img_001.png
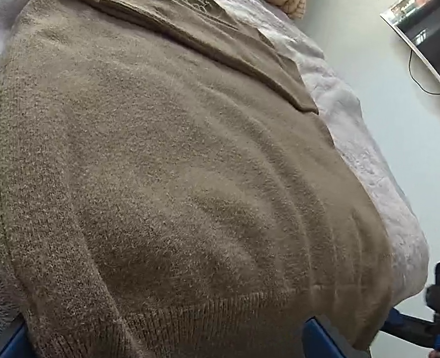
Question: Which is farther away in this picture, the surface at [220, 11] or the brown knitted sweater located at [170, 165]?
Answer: The surface at [220, 11], it's more distant.

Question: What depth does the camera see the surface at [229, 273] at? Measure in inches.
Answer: Close to 6.1 inches.

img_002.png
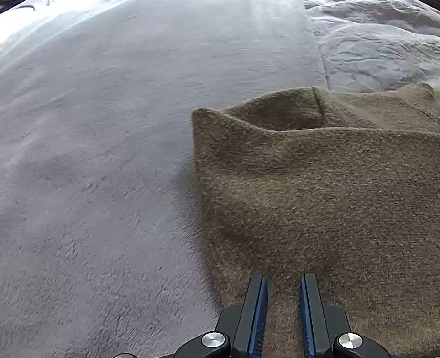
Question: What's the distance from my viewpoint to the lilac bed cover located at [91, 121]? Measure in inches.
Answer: Its depth is about 7.7 inches.

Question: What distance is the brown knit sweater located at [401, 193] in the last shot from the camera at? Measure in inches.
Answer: 5.1 inches or so.

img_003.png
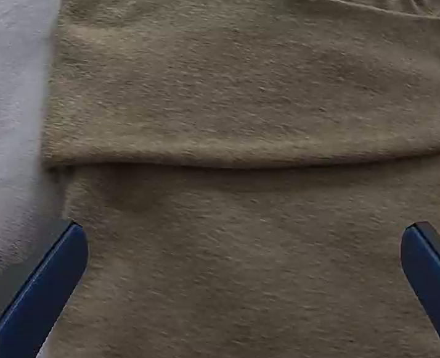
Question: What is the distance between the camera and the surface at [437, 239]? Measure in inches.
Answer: 3.7 inches.

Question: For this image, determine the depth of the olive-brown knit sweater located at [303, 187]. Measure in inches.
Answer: Approximately 7.6 inches.

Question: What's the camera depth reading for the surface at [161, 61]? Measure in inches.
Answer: Close to 8.7 inches.

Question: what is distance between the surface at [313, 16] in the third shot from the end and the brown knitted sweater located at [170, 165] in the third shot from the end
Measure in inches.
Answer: About 77.0 inches apart.

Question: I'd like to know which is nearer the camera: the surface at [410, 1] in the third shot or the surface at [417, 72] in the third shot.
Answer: It's the surface at [417, 72] in the third shot.

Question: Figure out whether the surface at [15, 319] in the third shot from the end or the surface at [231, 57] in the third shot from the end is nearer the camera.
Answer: Pretty sure it's the surface at [15, 319] in the third shot from the end.

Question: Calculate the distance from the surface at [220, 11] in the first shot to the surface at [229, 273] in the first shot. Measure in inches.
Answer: Around 19.0 inches.

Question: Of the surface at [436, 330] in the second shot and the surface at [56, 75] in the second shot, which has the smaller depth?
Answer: That's the surface at [436, 330] in the second shot.

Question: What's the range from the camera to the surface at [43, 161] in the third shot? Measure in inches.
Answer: 7.4 inches, roughly.

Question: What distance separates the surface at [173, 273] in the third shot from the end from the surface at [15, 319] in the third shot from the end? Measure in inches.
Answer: Close to 2.8 inches.

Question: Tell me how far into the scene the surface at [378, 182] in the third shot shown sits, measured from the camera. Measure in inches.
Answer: Maybe 7.7 inches.

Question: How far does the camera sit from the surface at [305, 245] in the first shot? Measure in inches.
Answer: Approximately 8.2 inches.

